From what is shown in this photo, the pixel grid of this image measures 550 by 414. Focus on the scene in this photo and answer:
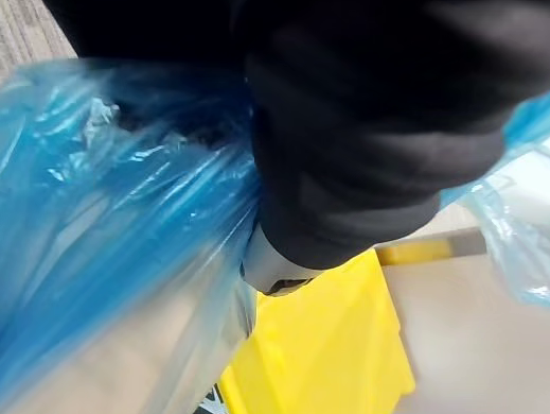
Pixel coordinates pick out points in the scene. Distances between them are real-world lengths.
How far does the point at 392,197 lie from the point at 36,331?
0.121 m

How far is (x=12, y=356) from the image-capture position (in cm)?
10.4

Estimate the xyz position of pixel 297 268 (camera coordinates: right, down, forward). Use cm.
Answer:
(0.6, 1.7, 8.8)

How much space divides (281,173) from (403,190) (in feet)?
0.082

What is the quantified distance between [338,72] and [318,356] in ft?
1.141

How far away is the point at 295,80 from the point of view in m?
0.056

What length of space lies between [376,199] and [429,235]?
1.602 ft

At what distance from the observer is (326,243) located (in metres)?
0.082

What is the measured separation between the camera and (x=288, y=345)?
1.030 ft

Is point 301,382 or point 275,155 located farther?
point 301,382

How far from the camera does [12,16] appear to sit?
58.0 cm

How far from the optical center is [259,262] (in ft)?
0.307

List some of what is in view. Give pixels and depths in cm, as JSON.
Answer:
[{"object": "bag", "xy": [82, 286], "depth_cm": 10.7}]

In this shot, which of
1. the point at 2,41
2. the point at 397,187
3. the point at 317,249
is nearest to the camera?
the point at 397,187

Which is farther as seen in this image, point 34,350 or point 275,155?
point 34,350

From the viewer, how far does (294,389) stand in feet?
1.008

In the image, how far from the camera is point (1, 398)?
10.0 cm

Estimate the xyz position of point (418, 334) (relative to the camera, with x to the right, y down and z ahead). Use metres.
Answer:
(0.248, 0.222, 0.545)
